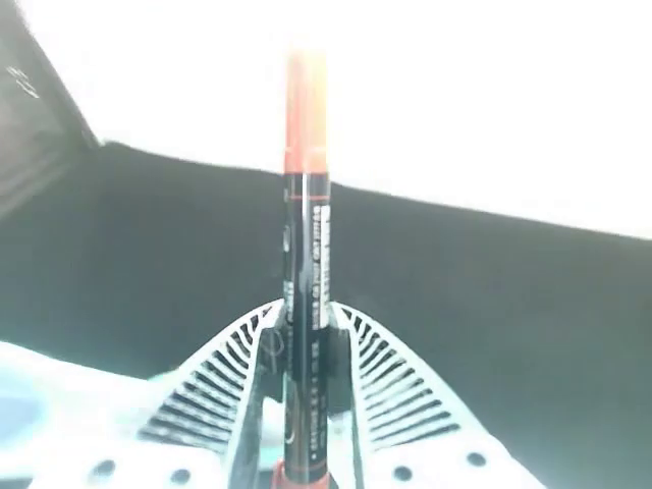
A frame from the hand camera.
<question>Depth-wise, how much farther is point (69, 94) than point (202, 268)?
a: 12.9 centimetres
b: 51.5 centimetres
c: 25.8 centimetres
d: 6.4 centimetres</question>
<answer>a</answer>
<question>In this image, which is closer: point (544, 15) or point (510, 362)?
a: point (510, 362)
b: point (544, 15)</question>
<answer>b</answer>
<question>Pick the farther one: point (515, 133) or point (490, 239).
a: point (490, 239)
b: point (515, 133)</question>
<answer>a</answer>
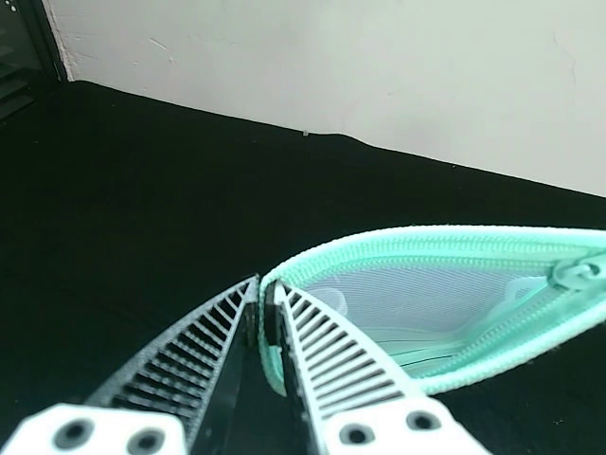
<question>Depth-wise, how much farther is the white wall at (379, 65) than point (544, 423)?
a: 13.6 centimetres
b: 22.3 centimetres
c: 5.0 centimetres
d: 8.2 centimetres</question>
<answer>b</answer>
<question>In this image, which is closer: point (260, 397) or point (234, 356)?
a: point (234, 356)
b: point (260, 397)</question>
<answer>a</answer>
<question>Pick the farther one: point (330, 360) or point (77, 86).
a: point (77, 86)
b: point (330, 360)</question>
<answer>a</answer>
